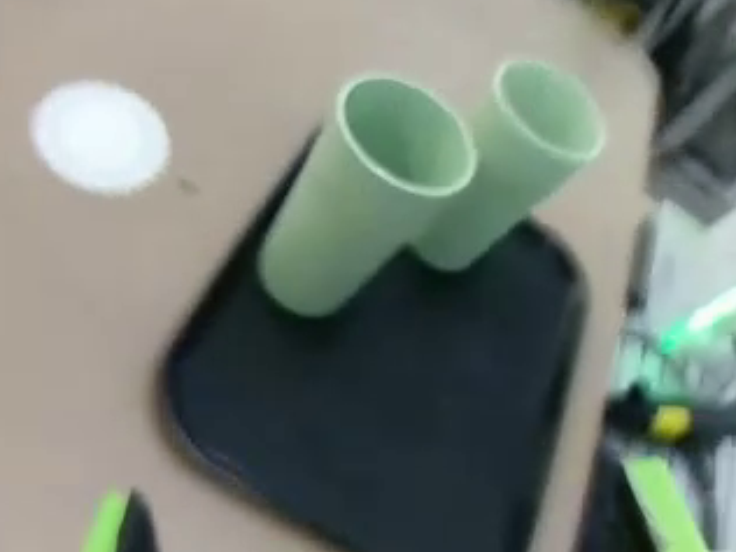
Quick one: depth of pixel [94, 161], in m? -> 0.561
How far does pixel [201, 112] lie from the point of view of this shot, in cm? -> 63.0
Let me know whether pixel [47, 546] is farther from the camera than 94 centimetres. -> No.
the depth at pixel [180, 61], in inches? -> 25.6
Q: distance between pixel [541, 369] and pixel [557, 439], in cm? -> 6.5
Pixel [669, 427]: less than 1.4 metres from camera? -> Yes.
